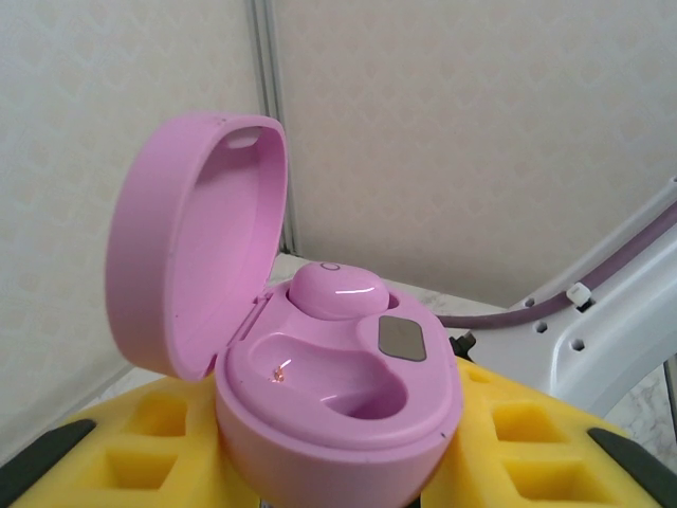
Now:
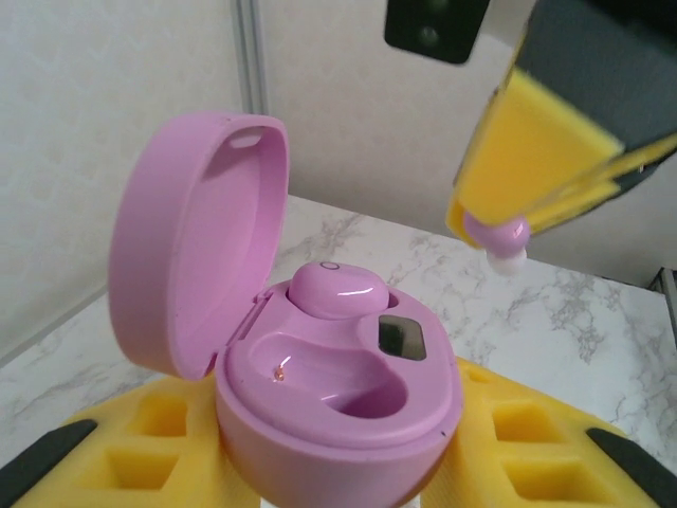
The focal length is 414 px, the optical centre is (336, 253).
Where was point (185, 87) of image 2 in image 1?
hidden
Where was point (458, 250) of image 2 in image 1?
[463, 308]
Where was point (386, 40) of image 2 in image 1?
moved
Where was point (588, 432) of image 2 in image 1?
on the gripper
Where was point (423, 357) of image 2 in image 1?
on the gripper
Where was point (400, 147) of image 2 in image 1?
[407, 217]
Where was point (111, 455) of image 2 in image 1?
on the gripper
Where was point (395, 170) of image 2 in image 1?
[404, 237]
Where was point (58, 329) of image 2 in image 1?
[114, 385]
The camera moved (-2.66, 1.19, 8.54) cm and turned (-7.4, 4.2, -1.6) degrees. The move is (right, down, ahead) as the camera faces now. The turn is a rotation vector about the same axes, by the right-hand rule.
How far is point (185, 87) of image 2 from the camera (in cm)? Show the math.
In image 1: hidden, so can't triangulate
Estimated depth ≈ 63.6 cm
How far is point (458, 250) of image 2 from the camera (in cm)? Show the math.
In image 1: (463, 308)
Lens distortion: small
With the camera's turn undone = (463, 308) rotated by (7.4, -4.2, 1.6) degrees = (429, 257)
Shift in x = 429 − 458 = -29 px
Pixels from centre = 429 − 336 = 93 px
Depth = (focal length × move right − pixels from centre × move ahead) ÷ shift = (414 × (-2.66) − 93 × 8.54) ÷ (-29) = (-1101.24 − 794.22) ÷ (-29) = -1895.46 ÷ (-29) = 65.4 cm
